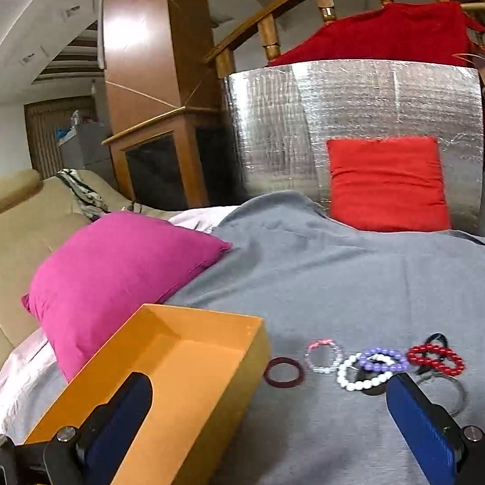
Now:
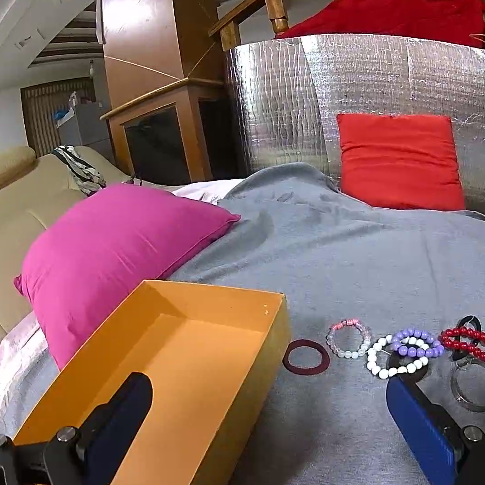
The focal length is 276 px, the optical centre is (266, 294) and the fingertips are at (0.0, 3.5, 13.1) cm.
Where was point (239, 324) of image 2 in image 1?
[224, 343]
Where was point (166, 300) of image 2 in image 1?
[163, 322]
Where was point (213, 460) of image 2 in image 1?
[196, 457]
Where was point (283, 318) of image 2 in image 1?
[262, 339]
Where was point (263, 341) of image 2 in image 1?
[242, 358]
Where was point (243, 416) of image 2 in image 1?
[224, 422]
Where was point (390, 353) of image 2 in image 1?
[358, 369]
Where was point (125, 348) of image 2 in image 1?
[127, 364]
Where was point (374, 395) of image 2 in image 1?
[342, 405]
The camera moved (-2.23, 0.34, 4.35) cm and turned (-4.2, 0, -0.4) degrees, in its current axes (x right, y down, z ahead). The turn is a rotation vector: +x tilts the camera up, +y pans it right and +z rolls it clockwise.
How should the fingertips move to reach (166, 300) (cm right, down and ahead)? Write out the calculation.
Same point in image 1: (163, 322)
Lens distortion: small
Corrected for the turn = (163, 322) rotated by (4.2, 0, 0.4) degrees = (163, 301)
Parallax in x = 163 − 166 = -3 px, too small to triangulate
Depth ≈ 34.9 cm
Right of the camera ≈ -13.2 cm
Down from the camera ≈ 0.8 cm
From the fingertips = (right, down, depth) − fingertips = (-13.2, 0.8, 34.9) − (0.0, 3.5, 13.1) = (-13.2, -2.7, 21.8) cm
Between the fingers? no
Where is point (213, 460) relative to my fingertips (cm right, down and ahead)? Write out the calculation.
Same point in image 1: (196, 457)
Lens distortion: significant, but it mostly cancels in the depth
Corrected for the turn = (196, 457) rotated by (4.2, 0, 0.4) degrees = (198, 430)
Parallax in y = 430 − 460 = -30 px
Pixels from centre = 430 − 294 = 136 px
Depth = (focal length × move down − pixels from centre × move ahead) ÷ parallax = (276 × 0.34 − 136 × 4.35) ÷ (-30) = (93.84 − 591.6) ÷ (-30) = -497.76 ÷ (-30) = 16.6 cm
Right of the camera ≈ -3.7 cm
Down from the camera ≈ 11.7 cm
From the fingertips = (right, down, depth) − fingertips = (-3.7, 11.7, 16.6) − (0.0, 3.5, 13.1) = (-3.7, 8.2, 3.5) cm
Between the fingers? no
